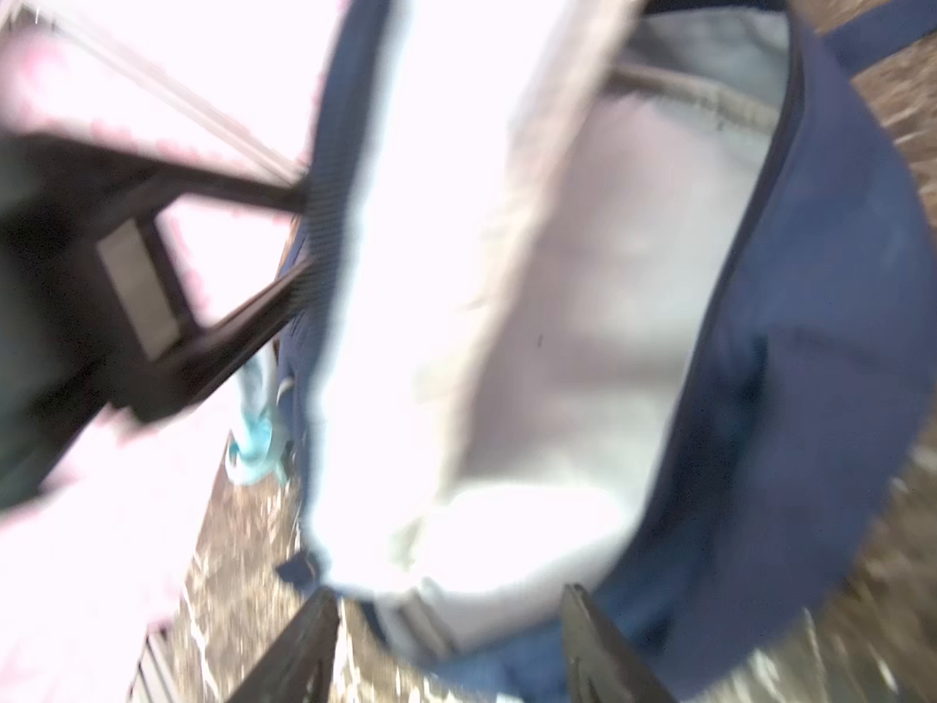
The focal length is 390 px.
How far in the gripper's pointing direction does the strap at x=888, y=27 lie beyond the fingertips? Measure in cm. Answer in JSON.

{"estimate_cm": 14.6}

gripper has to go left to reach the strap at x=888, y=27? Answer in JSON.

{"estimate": false}

